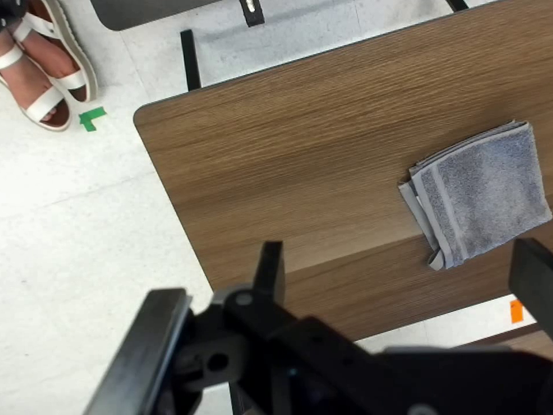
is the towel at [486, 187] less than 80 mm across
Nope
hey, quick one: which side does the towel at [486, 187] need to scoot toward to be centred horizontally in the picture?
Left
